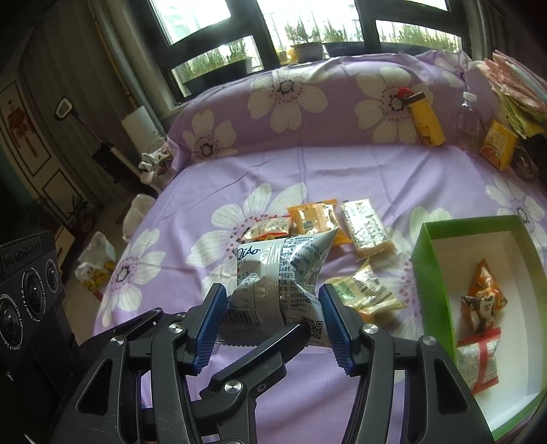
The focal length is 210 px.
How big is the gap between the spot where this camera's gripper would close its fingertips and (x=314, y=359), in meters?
0.147

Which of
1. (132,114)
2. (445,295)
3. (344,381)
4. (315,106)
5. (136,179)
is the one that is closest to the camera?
(445,295)

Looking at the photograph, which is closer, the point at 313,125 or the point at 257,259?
the point at 257,259

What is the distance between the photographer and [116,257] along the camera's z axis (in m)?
0.778

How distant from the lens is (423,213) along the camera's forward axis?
28.5 centimetres

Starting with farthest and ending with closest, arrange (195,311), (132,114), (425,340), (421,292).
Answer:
1. (132,114)
2. (421,292)
3. (195,311)
4. (425,340)

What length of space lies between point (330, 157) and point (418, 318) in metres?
0.376

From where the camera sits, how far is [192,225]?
1.414 feet

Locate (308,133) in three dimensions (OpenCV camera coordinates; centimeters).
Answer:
(10.0, -27.4, 52.2)

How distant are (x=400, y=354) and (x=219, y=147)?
70.0cm

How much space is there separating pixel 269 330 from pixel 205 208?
0.396m

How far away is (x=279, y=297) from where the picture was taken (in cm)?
10.0

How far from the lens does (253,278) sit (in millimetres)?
106

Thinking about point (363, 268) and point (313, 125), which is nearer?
point (363, 268)

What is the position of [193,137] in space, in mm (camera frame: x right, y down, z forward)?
(-268, -330, 635)

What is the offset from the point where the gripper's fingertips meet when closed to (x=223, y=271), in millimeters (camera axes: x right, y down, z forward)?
(-80, 26, 206)

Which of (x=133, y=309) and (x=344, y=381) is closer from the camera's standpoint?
(x=344, y=381)

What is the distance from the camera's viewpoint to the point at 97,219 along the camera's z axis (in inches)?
67.60

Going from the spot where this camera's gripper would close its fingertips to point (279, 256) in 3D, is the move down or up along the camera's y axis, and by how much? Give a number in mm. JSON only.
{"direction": "up", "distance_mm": 25}

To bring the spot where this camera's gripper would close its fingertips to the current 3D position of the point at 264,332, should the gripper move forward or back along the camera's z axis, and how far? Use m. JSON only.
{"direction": "back", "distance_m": 0.022}

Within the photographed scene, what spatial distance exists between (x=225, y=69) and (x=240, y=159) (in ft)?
3.087

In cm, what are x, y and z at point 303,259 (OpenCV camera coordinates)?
(1.7, 1.3, 10.9)

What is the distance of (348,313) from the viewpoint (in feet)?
0.289

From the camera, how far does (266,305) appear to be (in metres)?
0.102

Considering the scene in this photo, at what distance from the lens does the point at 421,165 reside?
350 millimetres

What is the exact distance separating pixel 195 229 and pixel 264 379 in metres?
0.388
